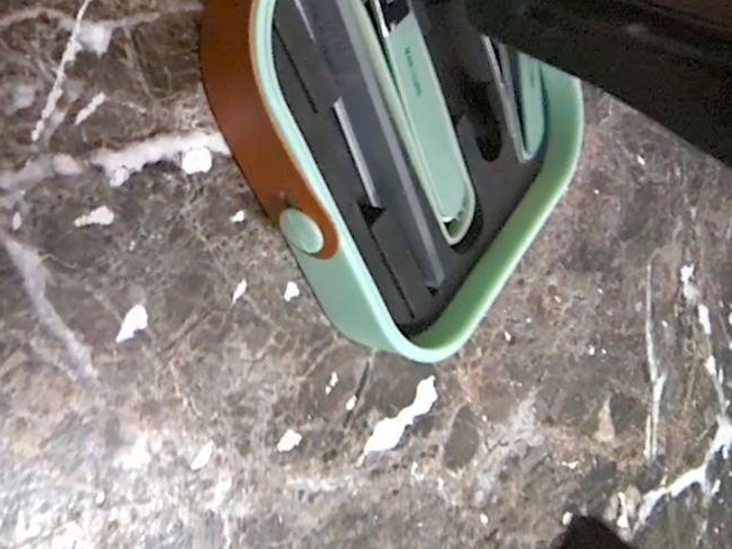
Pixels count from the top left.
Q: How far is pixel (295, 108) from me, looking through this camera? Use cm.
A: That's 16.0 centimetres.
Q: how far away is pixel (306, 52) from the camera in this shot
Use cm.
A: Roughly 16.1 centimetres from the viewpoint.
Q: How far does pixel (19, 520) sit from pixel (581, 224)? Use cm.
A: 21.0 centimetres
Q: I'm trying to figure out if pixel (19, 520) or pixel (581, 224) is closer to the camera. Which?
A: I'd say pixel (19, 520).
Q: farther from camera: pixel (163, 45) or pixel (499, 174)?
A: It's pixel (499, 174).
